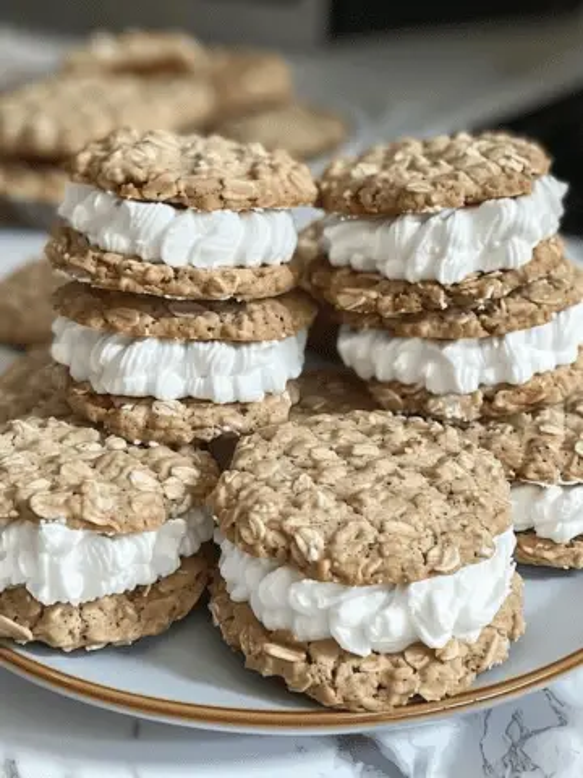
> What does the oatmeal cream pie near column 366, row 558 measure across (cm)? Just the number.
7.2
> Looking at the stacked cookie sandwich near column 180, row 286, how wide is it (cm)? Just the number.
6.8
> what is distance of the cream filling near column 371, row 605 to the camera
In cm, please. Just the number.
43.0
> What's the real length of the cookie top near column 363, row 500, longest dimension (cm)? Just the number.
7.3
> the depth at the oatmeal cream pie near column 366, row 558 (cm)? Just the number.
42.7
